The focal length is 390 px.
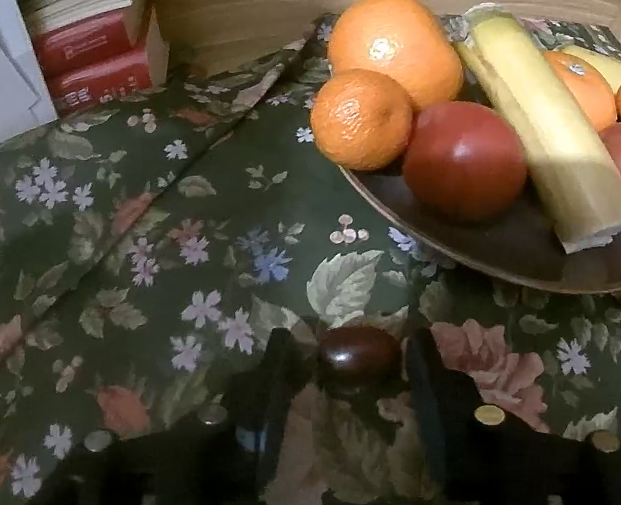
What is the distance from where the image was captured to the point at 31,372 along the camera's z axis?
4.65 inches

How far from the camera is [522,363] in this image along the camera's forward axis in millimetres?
118

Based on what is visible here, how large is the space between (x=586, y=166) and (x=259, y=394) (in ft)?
0.436

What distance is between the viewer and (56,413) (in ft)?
0.352

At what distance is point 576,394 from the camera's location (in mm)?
107

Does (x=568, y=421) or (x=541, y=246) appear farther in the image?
(x=541, y=246)

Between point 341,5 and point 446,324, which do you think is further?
point 341,5

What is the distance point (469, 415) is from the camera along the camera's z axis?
7.6 cm

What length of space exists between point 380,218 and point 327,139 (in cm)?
4.5

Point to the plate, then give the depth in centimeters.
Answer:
(513, 253), 13.1 centimeters

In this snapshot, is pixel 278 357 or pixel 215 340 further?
pixel 215 340

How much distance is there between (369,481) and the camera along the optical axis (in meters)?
0.099

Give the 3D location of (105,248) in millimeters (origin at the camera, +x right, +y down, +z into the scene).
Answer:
(-89, -1, 155)

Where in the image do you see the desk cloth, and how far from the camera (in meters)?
(110, 237), 0.157 meters

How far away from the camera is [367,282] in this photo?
0.475ft

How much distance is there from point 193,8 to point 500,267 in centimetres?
29.2

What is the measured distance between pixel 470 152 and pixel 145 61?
0.185 meters

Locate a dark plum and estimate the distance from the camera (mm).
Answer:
(358, 352), 114 mm

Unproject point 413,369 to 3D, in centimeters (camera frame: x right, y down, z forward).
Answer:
(2.8, 3.3, 10.4)

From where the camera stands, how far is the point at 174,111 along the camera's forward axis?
183 millimetres
